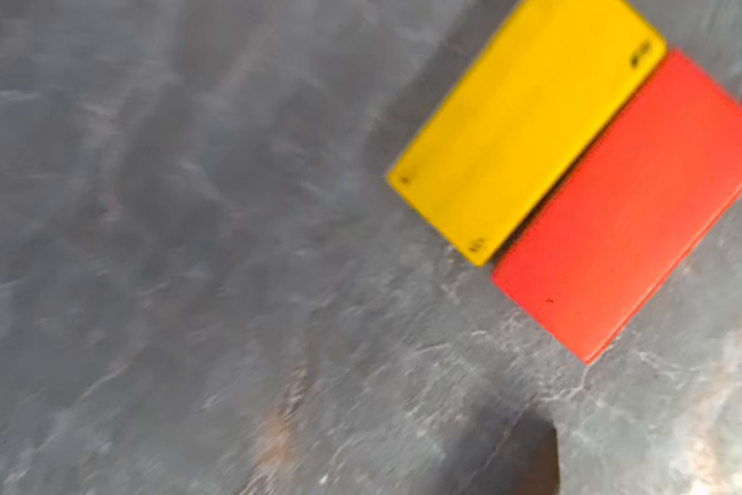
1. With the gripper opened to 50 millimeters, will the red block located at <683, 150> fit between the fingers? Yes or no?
yes
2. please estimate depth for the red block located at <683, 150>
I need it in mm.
roughly 135 millimeters
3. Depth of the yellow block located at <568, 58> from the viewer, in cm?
roughly 13.5 centimeters
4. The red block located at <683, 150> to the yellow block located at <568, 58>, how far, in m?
roughly 0.030 meters
